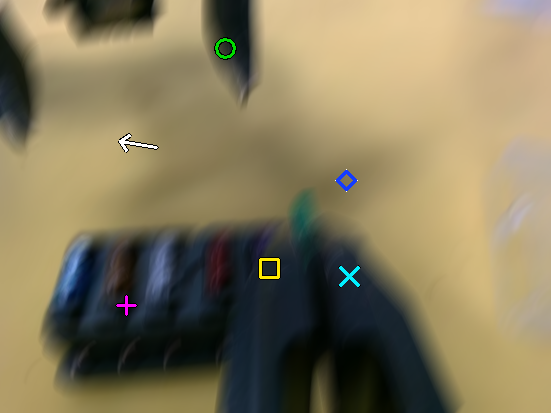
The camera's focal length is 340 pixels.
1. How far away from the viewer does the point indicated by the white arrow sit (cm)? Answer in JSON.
{"value_cm": 18.7}
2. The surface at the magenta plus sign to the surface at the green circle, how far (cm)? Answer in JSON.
{"value_cm": 10.2}
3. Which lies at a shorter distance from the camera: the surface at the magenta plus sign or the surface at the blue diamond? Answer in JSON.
{"value": "surface at the magenta plus sign"}
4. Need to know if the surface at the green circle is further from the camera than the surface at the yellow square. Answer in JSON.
{"value": true}
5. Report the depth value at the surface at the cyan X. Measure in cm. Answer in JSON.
{"value_cm": 6.9}
